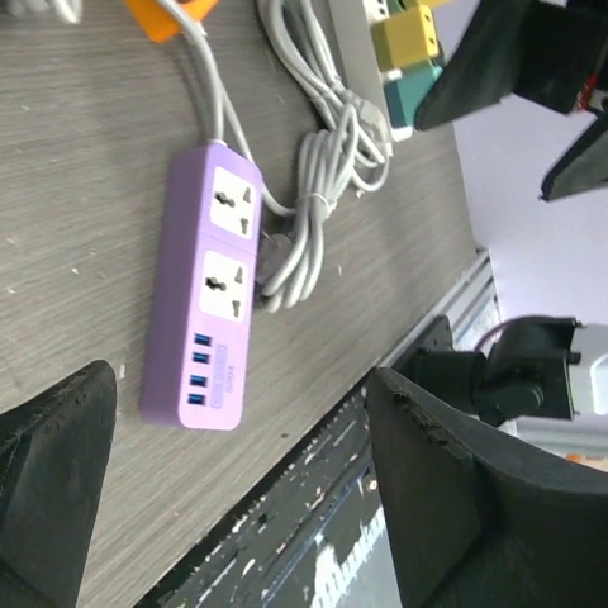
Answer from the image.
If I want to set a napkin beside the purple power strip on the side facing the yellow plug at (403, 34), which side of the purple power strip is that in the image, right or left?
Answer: right
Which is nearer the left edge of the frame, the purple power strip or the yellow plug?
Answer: the purple power strip
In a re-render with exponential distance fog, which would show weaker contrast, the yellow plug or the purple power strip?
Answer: the yellow plug
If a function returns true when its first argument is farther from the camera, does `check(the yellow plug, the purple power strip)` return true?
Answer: yes
